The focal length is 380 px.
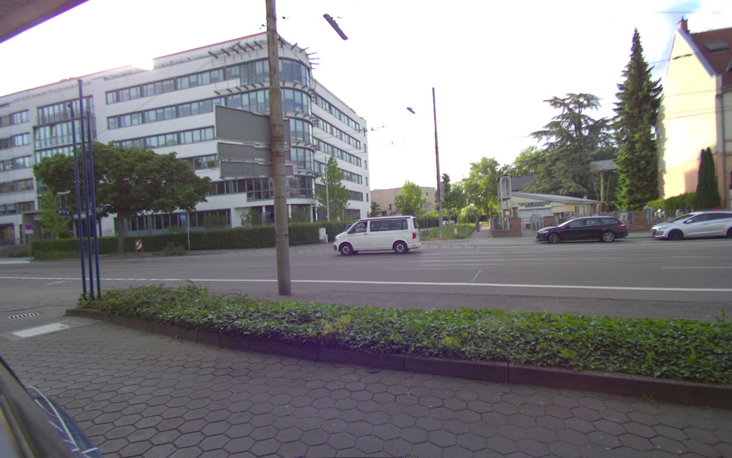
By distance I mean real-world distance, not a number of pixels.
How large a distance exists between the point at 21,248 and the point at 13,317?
51.3 metres

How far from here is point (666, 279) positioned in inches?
368

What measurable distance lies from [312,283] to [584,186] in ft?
260

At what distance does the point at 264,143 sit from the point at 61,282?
1347 centimetres

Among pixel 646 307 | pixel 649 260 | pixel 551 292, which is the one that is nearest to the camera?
pixel 646 307

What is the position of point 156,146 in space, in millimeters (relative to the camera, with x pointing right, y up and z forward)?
(-24582, 9502, 45859)

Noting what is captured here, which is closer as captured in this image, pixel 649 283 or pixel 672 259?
pixel 649 283

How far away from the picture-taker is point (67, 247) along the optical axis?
39.6 metres

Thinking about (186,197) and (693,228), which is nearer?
(693,228)

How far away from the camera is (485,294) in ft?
27.2

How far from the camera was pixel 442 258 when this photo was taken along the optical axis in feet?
56.1

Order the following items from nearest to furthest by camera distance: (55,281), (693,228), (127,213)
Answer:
1. (55,281)
2. (693,228)
3. (127,213)

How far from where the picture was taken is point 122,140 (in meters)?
47.4

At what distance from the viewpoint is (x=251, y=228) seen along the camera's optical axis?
33.3 metres

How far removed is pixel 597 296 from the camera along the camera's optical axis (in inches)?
319

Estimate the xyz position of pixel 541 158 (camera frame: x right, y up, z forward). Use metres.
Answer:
(35.57, 13.07, 74.53)

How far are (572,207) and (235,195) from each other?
124 ft

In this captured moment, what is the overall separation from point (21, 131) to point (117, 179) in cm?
3780

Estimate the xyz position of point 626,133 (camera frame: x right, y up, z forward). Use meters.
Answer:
(27.14, 9.37, 38.81)

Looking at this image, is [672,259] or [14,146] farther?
[14,146]

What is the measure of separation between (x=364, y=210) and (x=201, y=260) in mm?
47631

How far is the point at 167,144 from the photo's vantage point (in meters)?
45.4

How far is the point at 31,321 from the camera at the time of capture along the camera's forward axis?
7.62 metres
